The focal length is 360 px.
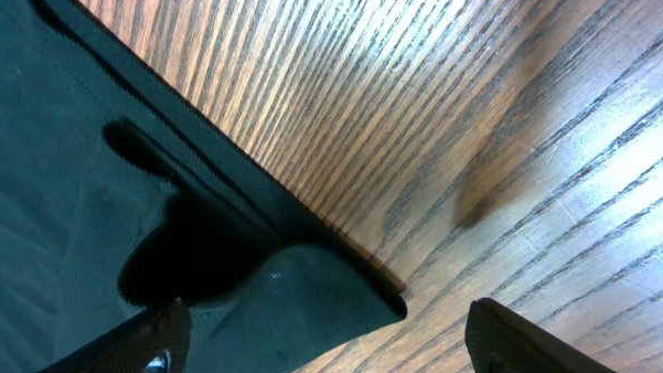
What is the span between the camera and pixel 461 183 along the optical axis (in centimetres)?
10.4

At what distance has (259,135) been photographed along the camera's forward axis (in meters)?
0.119

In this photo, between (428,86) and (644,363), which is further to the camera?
(644,363)

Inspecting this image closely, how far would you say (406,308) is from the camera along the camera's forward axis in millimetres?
136

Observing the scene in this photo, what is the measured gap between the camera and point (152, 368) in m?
0.079

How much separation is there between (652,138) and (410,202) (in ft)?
0.197

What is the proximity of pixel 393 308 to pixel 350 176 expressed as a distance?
0.057m

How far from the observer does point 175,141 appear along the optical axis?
0.128m

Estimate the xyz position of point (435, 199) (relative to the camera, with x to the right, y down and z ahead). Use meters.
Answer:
(0.032, 0.004, 0.110)

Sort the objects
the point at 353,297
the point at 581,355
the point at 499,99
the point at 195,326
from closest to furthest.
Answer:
the point at 581,355, the point at 499,99, the point at 353,297, the point at 195,326

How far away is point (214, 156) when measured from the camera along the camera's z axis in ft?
0.417

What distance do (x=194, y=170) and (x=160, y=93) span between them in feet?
0.095

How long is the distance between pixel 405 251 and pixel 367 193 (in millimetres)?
25

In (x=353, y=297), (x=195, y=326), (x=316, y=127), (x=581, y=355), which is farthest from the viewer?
(x=195, y=326)

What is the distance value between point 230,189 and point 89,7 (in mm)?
75

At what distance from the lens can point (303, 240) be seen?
13.3 cm

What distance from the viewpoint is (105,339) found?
6.7 centimetres

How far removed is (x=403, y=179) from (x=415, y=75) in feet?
0.103

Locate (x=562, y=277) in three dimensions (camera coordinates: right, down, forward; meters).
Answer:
(0.070, 0.028, 0.109)

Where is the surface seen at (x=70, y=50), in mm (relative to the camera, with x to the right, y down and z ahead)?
(-91, -48, 122)

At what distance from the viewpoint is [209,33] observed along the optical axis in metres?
0.106

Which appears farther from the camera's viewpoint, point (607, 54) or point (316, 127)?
point (316, 127)
